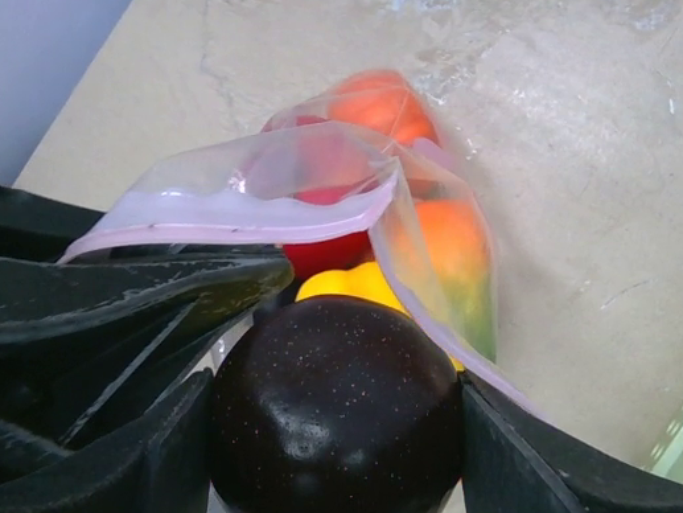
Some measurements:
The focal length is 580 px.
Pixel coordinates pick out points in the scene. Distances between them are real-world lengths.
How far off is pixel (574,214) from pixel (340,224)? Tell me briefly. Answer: Estimated: 28.1 cm.
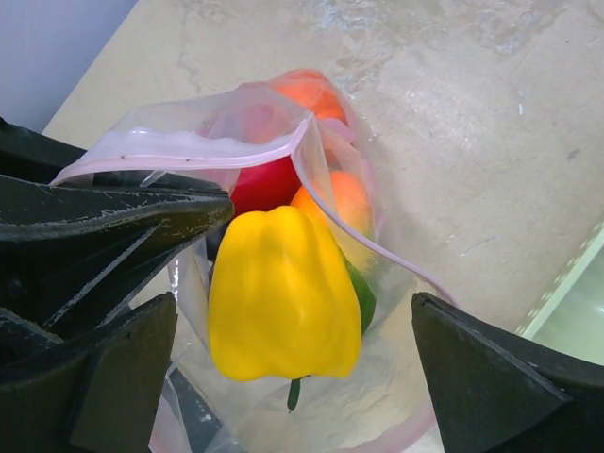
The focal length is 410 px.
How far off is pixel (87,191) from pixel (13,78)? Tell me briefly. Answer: Estimated: 46.5 cm.
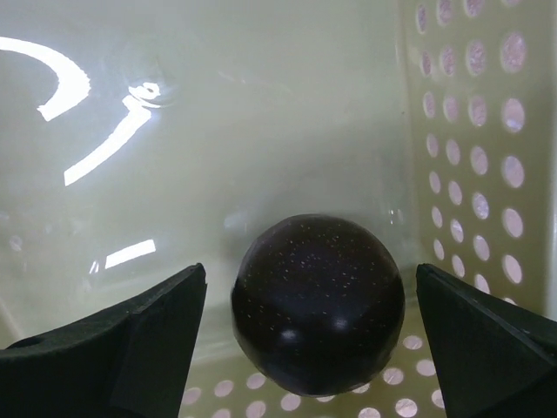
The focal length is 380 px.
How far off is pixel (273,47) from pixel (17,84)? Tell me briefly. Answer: Estimated: 9.5 cm.
